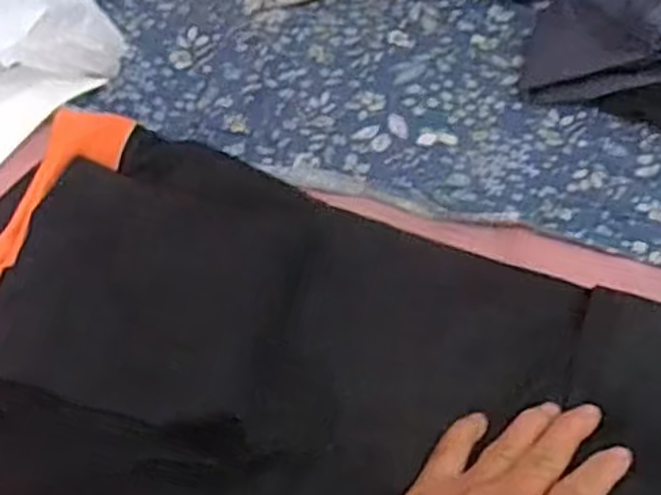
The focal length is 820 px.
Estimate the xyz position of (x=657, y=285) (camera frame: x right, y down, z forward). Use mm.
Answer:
(186, 22, 465)

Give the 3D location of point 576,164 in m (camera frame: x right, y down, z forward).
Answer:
(0.159, -0.053, 0.537)

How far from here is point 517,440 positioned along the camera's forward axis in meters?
0.401

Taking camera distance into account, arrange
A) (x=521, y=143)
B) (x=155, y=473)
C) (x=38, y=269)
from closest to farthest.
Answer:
(x=155, y=473)
(x=38, y=269)
(x=521, y=143)

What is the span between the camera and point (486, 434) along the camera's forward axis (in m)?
0.419

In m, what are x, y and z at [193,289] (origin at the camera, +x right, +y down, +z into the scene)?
(-0.076, 0.024, 0.452)

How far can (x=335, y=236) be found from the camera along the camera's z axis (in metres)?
0.469

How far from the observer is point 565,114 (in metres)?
0.574

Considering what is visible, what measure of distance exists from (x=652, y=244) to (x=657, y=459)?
142mm

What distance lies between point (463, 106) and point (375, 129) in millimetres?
67

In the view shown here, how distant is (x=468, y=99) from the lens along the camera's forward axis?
1.940ft

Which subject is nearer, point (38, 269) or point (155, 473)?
point (155, 473)

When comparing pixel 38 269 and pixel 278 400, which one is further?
pixel 38 269

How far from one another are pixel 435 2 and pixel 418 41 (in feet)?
0.163

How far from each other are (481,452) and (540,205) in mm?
174

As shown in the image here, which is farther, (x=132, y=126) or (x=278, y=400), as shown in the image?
(x=132, y=126)

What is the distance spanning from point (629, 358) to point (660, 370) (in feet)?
0.054

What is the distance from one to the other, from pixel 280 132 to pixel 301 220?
12.2 cm

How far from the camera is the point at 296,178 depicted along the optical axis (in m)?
0.535

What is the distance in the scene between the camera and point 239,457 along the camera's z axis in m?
0.407

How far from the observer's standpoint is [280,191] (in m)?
0.487

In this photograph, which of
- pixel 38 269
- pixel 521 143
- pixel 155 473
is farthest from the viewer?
pixel 521 143

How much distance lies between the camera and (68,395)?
437 mm
